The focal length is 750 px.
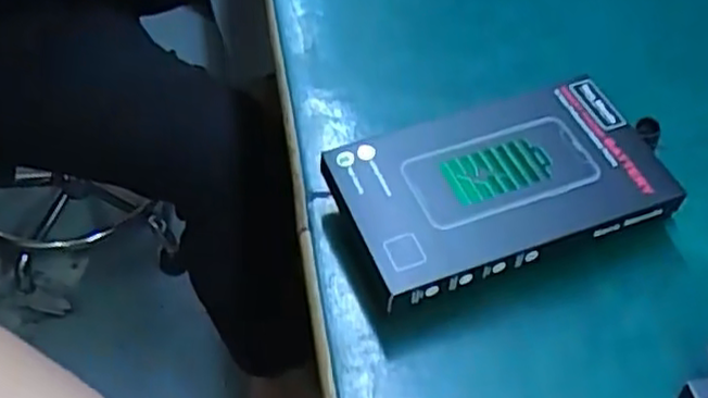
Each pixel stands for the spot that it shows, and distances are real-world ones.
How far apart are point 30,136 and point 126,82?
0.424 feet

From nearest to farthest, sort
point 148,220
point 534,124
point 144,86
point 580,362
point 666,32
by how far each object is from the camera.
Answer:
point 580,362, point 534,124, point 666,32, point 144,86, point 148,220

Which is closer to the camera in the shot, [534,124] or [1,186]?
[534,124]

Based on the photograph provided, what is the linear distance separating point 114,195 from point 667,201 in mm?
941

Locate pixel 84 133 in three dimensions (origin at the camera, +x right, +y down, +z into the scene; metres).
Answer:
(-0.286, -0.070, 0.800)

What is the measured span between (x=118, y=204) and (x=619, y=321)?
93.8 centimetres

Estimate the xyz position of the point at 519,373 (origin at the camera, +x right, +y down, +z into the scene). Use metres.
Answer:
(0.064, 0.067, 0.289)

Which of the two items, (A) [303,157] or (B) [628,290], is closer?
(B) [628,290]

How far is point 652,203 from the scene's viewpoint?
1.008 feet

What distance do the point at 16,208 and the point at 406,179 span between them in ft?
3.336

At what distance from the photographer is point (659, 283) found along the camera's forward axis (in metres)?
0.317

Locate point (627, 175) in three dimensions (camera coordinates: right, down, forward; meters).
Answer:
(0.114, -0.010, 0.315)

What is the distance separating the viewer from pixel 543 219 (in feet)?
0.990

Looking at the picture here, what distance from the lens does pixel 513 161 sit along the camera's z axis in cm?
31.9

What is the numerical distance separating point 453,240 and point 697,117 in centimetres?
16.7

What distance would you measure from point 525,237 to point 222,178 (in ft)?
1.623

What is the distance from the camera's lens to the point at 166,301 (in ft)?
3.902

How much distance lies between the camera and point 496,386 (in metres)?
0.286

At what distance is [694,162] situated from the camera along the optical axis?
36.0 centimetres

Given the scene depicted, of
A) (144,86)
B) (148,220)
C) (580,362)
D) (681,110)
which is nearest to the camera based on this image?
(580,362)

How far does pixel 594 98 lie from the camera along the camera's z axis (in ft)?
1.126

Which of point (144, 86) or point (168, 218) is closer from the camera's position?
point (144, 86)

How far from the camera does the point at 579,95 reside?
1.122ft
